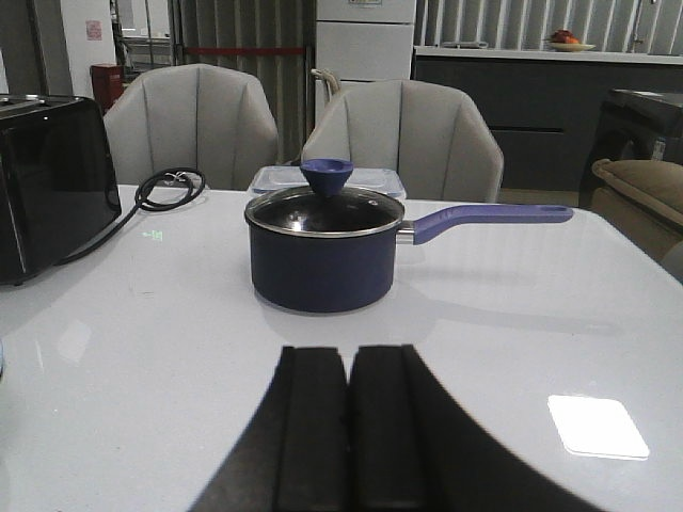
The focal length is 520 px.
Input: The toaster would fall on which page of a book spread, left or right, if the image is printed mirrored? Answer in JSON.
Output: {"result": "right"}
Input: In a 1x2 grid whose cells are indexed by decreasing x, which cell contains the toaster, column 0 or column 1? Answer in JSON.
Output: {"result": "column 1"}
